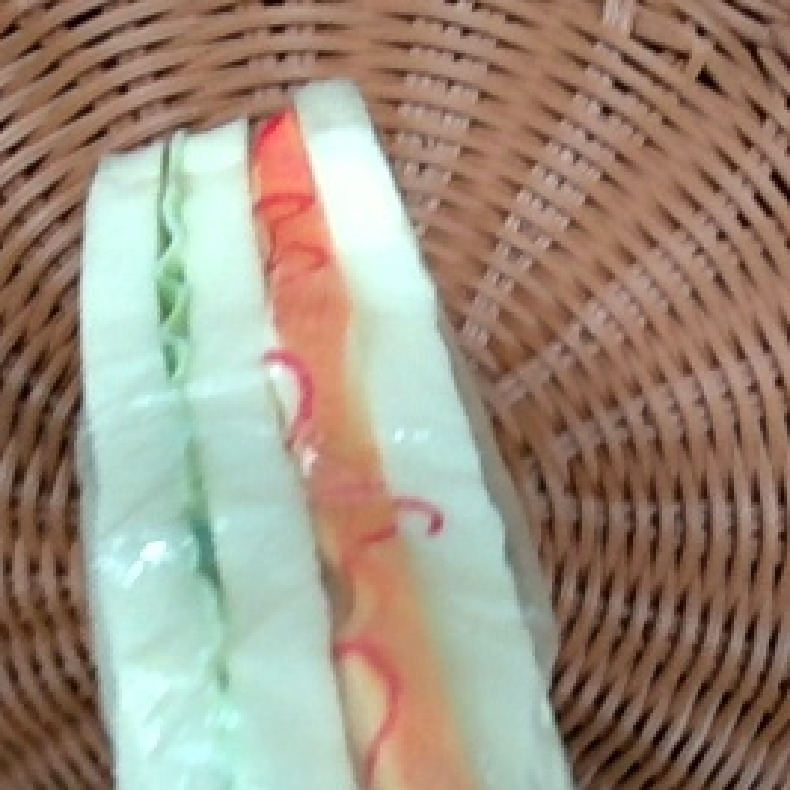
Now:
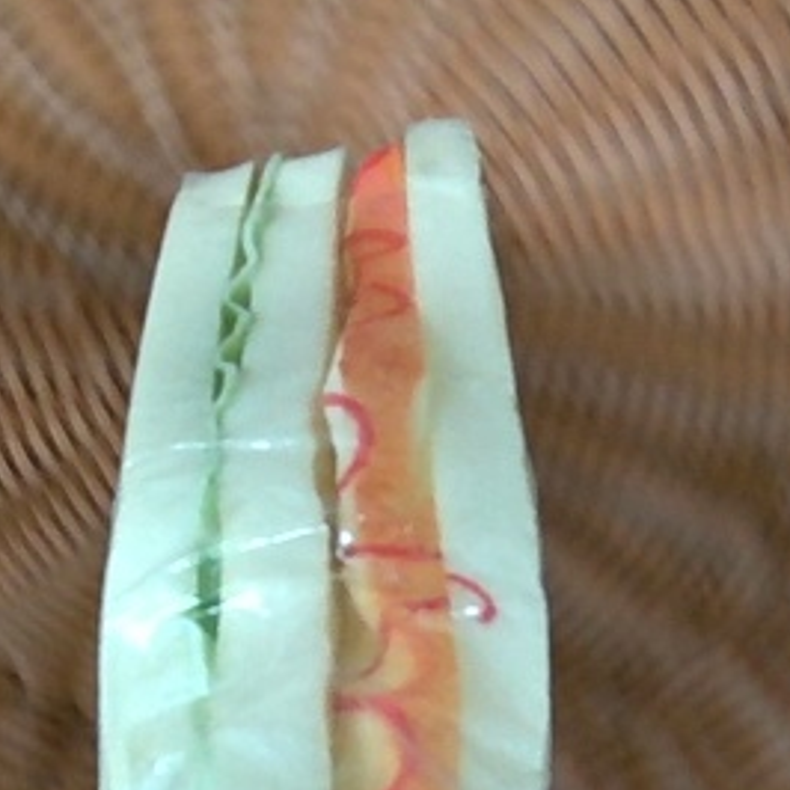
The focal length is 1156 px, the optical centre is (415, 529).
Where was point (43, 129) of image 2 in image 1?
hidden
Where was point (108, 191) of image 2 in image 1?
hidden
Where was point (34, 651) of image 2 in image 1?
out of view
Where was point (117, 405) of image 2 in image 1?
hidden
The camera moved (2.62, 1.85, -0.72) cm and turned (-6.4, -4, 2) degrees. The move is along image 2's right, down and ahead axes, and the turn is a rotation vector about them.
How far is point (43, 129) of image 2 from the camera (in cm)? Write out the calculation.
Match in image 1: hidden, so can't triangulate
Depth ≈ 21.9 cm
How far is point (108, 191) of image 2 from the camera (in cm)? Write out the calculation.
Match in image 1: hidden, so can't triangulate
Depth ≈ 22.2 cm
